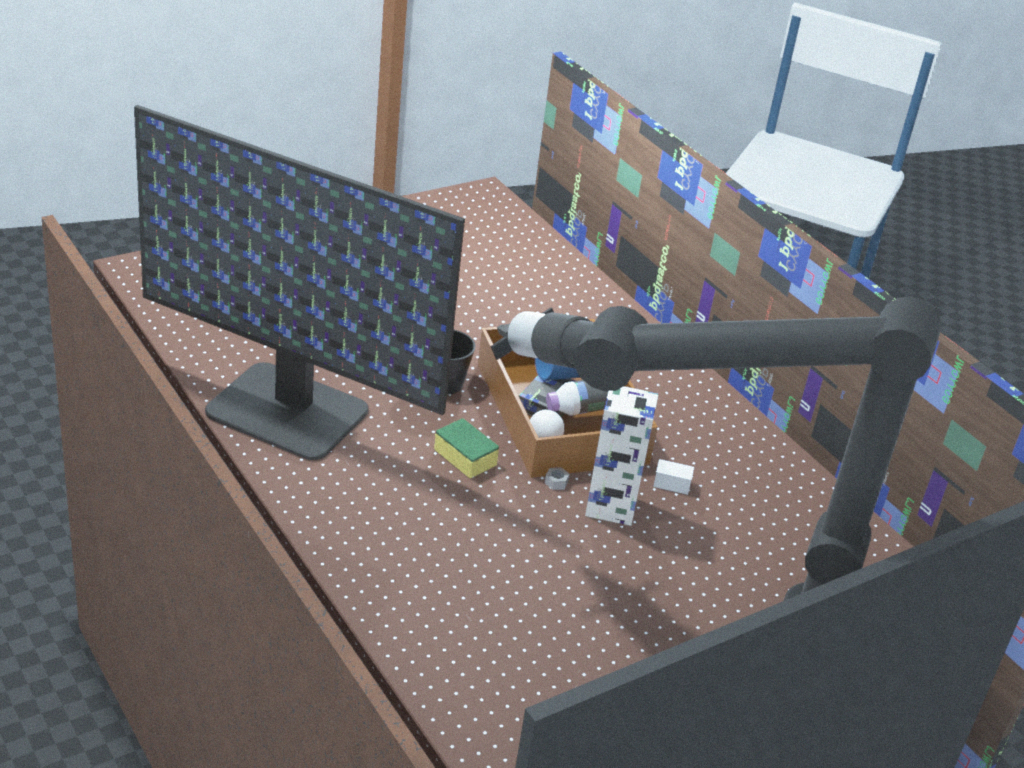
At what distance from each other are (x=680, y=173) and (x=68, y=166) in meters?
2.269

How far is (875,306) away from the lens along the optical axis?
2.386 metres

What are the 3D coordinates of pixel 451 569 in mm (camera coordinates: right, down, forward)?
(-86, 265, 2133)

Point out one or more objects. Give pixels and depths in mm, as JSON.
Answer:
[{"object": "monitor", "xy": [297, 279], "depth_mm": 2219}, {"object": "block", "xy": [673, 477], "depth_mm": 2310}]

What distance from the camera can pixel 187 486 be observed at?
2225 millimetres

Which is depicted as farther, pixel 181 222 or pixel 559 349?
pixel 181 222

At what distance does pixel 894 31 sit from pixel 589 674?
8.707ft

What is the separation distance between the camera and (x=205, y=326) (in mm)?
2543

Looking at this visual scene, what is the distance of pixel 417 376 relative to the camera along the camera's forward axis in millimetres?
2211

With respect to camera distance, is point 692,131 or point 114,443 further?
point 692,131

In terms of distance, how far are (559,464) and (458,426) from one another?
0.169 meters

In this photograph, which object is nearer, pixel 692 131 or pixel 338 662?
pixel 338 662

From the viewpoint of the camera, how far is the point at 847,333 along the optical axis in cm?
181.2

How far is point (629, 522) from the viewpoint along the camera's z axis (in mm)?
2246

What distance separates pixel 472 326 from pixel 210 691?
760 mm

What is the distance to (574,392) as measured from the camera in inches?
93.57

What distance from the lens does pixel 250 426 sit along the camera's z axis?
232.6 cm

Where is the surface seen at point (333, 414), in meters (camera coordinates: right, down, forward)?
(-0.283, 0.048, 2.372)
